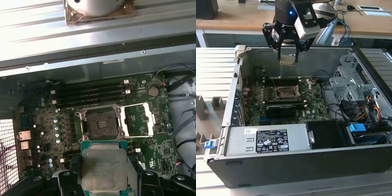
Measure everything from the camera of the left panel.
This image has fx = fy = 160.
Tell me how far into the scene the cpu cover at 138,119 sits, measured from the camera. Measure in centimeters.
33.2 cm.

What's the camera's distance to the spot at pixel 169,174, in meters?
0.322 m.

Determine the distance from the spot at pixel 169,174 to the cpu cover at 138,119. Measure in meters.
0.124 m.

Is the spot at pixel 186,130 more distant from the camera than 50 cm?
No.

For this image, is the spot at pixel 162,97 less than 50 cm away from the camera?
Yes.

